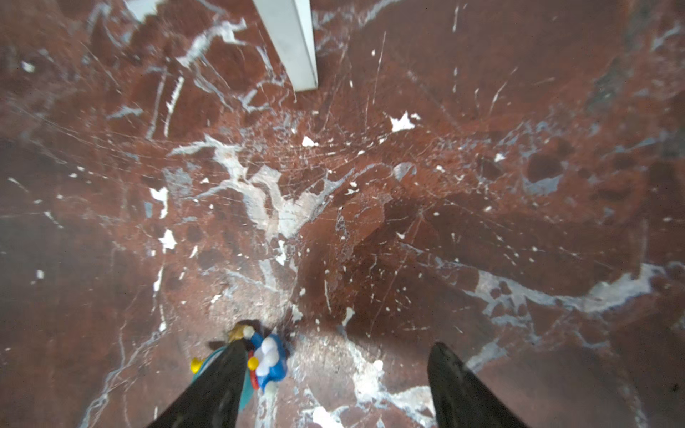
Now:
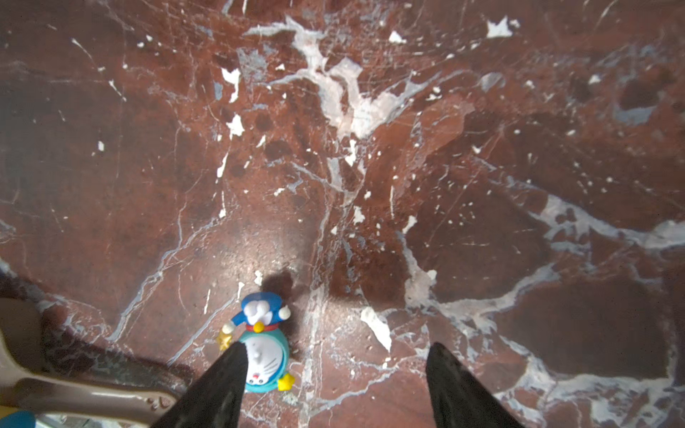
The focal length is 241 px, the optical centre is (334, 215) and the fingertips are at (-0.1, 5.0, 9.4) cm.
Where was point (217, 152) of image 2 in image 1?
[152, 267]
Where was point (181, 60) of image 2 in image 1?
[111, 185]
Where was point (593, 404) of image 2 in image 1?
out of view
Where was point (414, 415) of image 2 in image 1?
out of view
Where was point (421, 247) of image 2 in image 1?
[363, 338]
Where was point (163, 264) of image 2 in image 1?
[108, 386]
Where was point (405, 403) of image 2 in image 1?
out of view
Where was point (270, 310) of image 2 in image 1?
out of view
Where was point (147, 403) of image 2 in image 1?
out of view
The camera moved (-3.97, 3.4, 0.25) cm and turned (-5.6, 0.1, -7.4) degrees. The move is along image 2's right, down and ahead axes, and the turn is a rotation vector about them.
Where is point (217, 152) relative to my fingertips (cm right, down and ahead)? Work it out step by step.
In image 1: (152, 267)
Lens distortion: small
Without the rotation = (152, 267) rotated by (5.6, -0.1, 7.4) degrees = (150, 219)
Parallax in x = 150 - 217 = -67 px
Pixels from centre = 150 - 334 = -184 px
Depth = (focal length * move right - pixels from centre * move ahead) / parallax = (241 * (-3.97) - (-184) * 0.25) / (-67) = (-956.77 - (-46)) / (-67) = -910.77 / (-67) = 13.6 cm
Right of the camera: about -6.6 cm
Down from the camera: about -3.3 cm
From the fingertips = (right, down, depth) - fingertips = (-6.6, -3.3, 13.6) - (-0.1, 5.0, 9.4) = (-6.5, -8.3, 4.2) cm
Between the fingers? no
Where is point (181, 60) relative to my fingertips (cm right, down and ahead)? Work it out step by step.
In image 1: (111, 185)
Lens distortion: small, but non-square pixels can throw off triangulation
Depth: about 13.3 cm
Right of the camera: about -8.4 cm
Down from the camera: about -8.0 cm
From the fingertips = (right, down, depth) - fingertips = (-8.4, -8.0, 13.3) - (-0.1, 5.0, 9.4) = (-8.3, -13.0, 3.9) cm
Between the fingers? no
